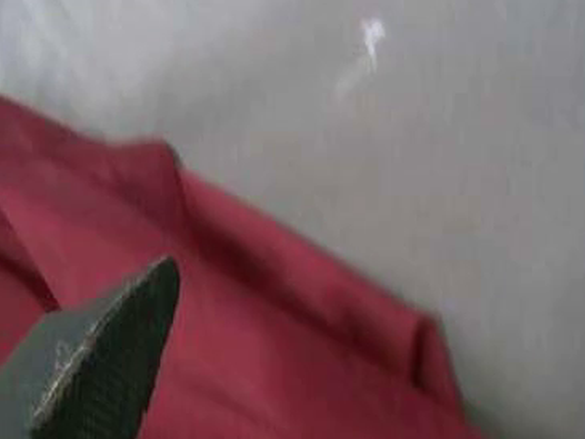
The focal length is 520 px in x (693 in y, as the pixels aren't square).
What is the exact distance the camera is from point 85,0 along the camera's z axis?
0.32 m

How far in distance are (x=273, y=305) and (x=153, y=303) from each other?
0.10 meters

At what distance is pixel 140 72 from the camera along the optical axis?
0.939 ft

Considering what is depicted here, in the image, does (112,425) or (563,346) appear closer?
(112,425)

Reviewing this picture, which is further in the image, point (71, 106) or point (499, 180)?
point (71, 106)

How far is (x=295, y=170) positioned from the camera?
0.23 meters

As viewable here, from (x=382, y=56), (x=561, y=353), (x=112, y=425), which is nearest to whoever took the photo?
(x=112, y=425)

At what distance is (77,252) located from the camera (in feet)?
0.80

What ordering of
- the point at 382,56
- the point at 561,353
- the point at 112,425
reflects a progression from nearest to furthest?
the point at 112,425
the point at 561,353
the point at 382,56

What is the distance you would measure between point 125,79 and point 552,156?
0.21 meters

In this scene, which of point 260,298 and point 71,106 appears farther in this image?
point 71,106

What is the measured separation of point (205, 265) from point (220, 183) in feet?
0.10

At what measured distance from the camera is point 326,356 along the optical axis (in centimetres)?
19.6

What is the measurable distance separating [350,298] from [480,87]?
3.21 inches

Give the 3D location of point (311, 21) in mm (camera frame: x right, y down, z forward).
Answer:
(10, -69, 249)

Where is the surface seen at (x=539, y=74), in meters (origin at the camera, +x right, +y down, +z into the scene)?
(0.095, -0.042, 0.195)

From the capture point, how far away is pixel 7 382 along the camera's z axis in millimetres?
88

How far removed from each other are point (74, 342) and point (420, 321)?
0.12 m

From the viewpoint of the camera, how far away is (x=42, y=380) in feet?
0.28

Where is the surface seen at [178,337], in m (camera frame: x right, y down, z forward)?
(-0.048, 0.037, 0.223)

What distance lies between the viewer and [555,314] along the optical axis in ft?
0.55

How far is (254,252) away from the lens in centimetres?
22.7

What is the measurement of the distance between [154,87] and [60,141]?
2.23 inches
